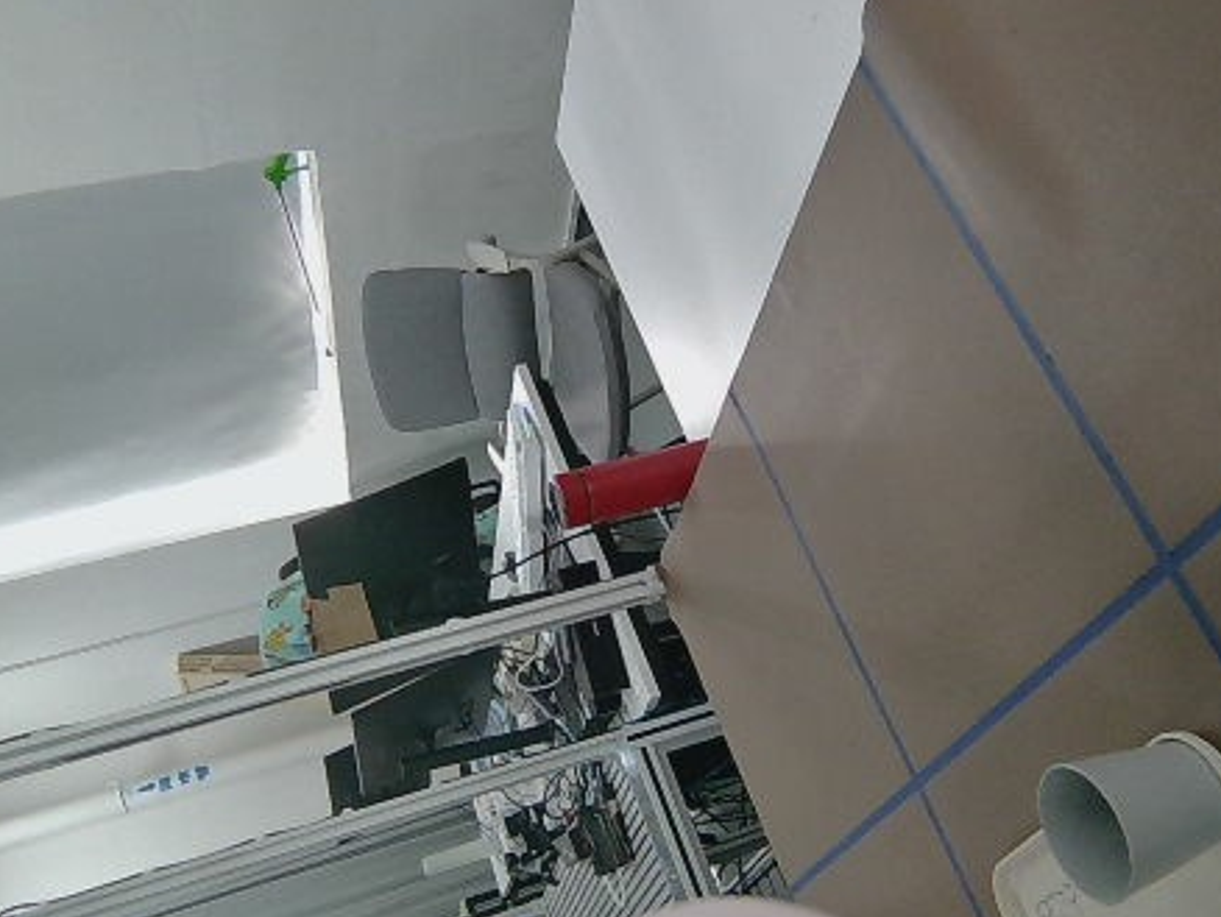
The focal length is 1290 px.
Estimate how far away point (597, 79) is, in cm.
163.3
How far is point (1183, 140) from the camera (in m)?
0.623
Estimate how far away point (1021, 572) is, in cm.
84.1
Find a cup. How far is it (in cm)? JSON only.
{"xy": [1130, 815], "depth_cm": 66.6}
